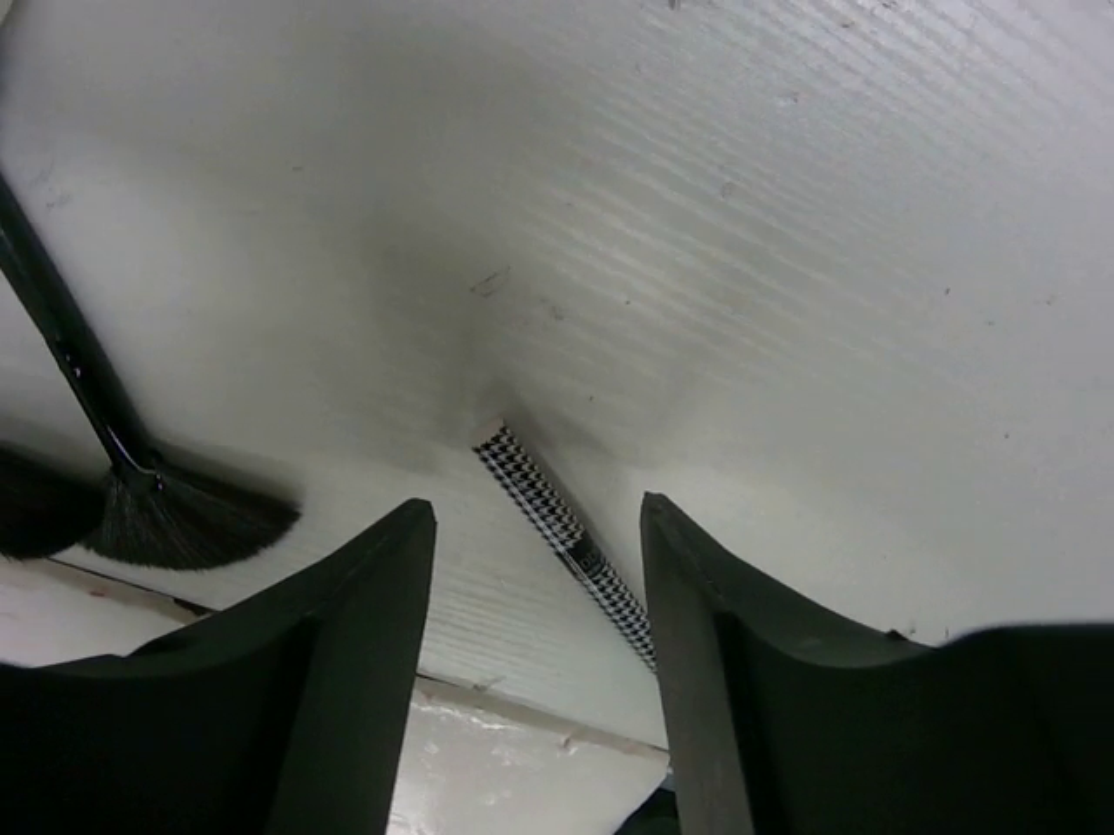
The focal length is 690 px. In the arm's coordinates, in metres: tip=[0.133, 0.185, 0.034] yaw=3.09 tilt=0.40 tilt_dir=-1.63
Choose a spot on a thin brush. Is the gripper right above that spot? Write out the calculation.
Thin brush: pixel (171, 517)
Spot straight below the gripper: (537, 487)
Gap right in the picture: about -0.088 m
Gap up in the picture: about -0.009 m
Picture right, in the arm's axes = (cos(yaw), sin(yaw)) = (cos(3.09), sin(3.09)) = (-0.999, 0.052)
Picture up, in the arm's axes = (-sin(yaw), cos(yaw)) = (-0.052, -0.999)
Move = gap right * picture right + gap up * picture up = -0.088 * (-0.999, 0.052) + (-0.009) * (-0.052, -0.999) = (0.088, 0.004) m
Goal = tip + move = (0.133, 0.185) + (0.088, 0.004) = (0.221, 0.189) m
Length of the move = sqrt(0.088^2 + 0.004^2) = 0.088 m
Lined up (within 0.02 m)? 0.088 >= 0.02, so no
